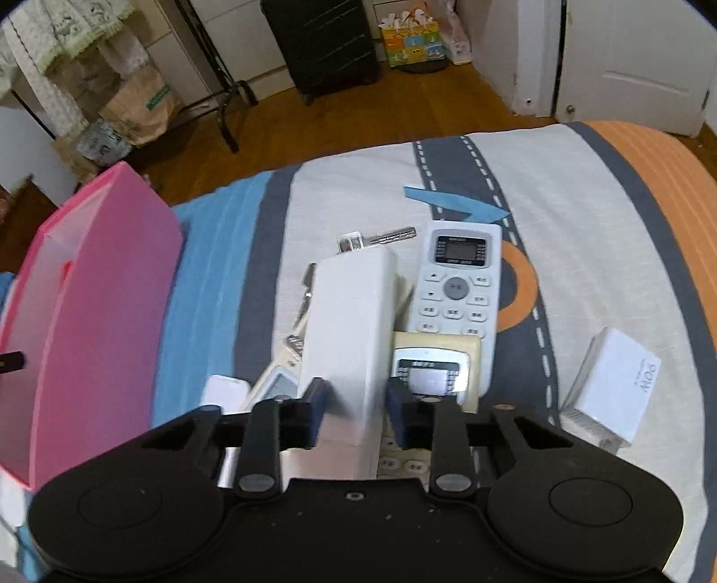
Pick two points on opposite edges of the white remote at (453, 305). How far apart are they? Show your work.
Actual size ≈ 5.2 cm
Endpoints: (412, 301), (497, 311)
Apparent size = √((497 − 412)² + (311 − 301)²) = 86 px
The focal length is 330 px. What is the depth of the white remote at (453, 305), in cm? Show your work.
Distance = focal length × actual size ÷ apparent size = 330 × 5.2 ÷ 86 = 20.0 cm
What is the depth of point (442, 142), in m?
0.296
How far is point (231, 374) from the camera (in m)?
0.223
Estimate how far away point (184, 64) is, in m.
1.076
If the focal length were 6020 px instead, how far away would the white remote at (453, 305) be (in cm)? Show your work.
Distance = focal length × actual size ÷ apparent size = 6020 × 5.2 ÷ 86 = 364.0 cm
